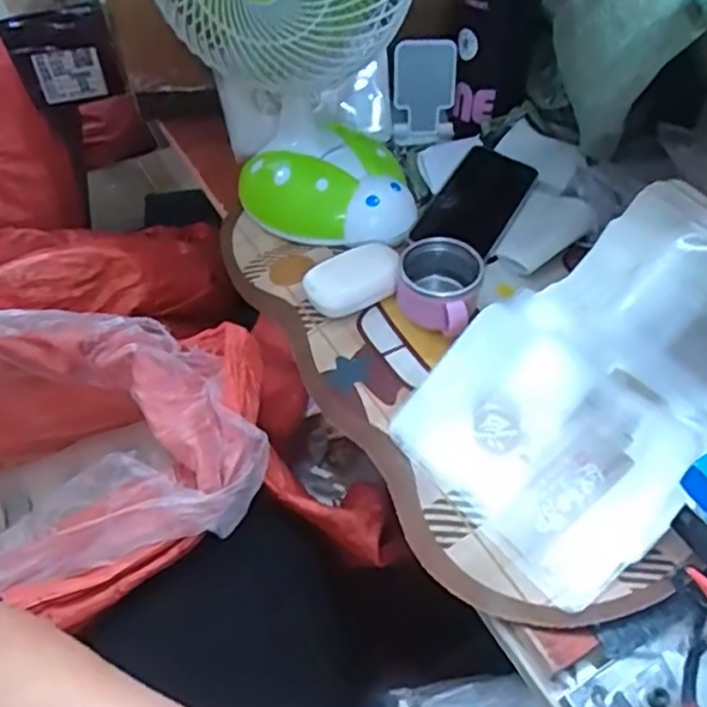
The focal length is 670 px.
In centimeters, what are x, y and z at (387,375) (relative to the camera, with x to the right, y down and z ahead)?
(2.7, 1.8, 53.7)

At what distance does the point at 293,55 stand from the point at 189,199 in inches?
39.50

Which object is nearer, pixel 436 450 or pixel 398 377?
pixel 436 450

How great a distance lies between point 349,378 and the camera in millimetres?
536

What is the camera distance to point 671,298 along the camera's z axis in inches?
19.21

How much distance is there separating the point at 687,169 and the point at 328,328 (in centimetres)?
32.0

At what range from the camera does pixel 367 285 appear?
1.880 ft

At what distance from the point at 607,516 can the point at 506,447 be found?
80mm

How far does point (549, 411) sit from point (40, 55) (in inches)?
26.20

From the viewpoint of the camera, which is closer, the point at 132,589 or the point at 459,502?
the point at 459,502

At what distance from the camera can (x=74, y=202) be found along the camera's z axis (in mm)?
944

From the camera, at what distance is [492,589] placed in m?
0.427

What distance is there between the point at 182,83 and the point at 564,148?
42.2 centimetres

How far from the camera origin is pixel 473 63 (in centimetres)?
69.9

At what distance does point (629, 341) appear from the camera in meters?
0.492

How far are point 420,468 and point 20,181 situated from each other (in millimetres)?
729

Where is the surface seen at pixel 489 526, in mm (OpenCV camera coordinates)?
(92, 117, 450)

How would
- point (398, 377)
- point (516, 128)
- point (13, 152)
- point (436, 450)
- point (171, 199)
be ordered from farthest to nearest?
point (171, 199) → point (13, 152) → point (516, 128) → point (398, 377) → point (436, 450)

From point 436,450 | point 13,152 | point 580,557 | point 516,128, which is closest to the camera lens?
point 580,557

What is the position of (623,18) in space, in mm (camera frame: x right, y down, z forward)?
(168, -209, 414)

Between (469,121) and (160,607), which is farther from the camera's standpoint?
(469,121)

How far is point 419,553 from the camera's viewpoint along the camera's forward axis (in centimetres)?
44.8

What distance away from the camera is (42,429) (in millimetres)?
693
